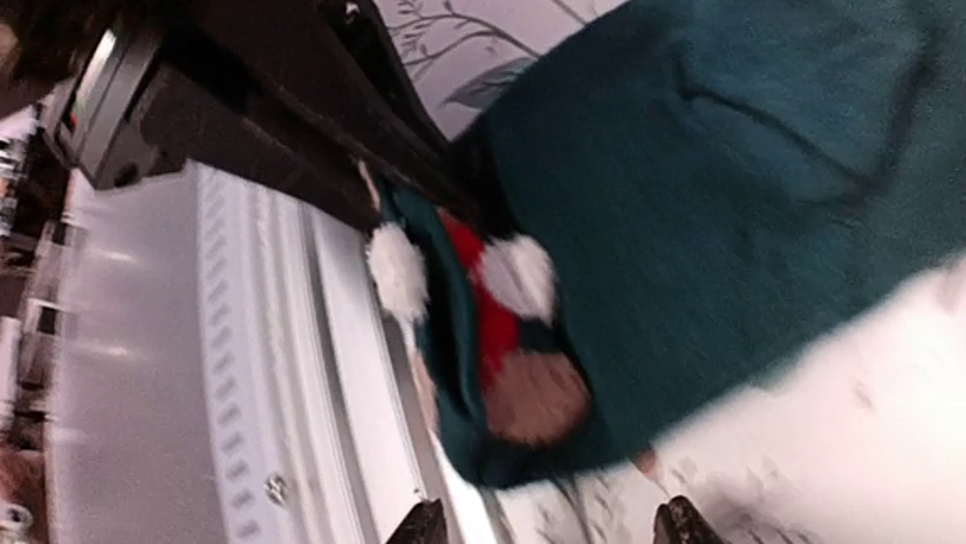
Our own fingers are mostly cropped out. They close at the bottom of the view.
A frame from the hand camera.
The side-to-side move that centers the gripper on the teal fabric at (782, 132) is 4.3 centimetres to the right.
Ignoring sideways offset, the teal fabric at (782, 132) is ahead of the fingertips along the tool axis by 3.4 centimetres.
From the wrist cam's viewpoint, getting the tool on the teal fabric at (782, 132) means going up.
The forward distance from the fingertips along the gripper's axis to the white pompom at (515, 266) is 3.8 centimetres.
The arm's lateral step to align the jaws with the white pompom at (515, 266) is 0.7 centimetres to the left.
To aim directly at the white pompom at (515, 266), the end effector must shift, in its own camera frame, up.
